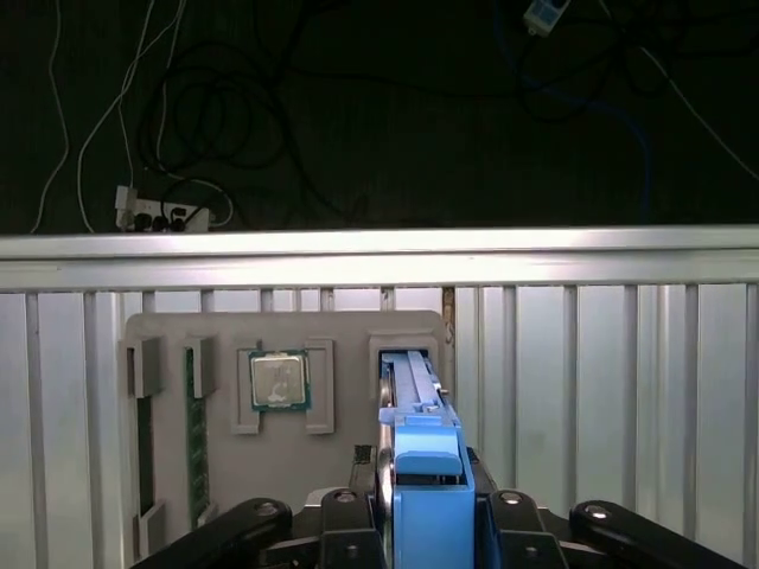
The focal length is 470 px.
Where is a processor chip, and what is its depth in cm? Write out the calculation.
Position in the image: (278, 372)
Edge pixels: (278, 353), (280, 409)
Span in the image = √((280 − 278)² + (409 − 353)²) = 56 px
True span ≈ 3.6 cm
Distance = focal length × true span / span in the image = 470 × 3.6 / 56 = 30.2 cm
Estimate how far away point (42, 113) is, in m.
1.14
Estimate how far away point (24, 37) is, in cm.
113.6
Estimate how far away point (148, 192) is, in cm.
113.2
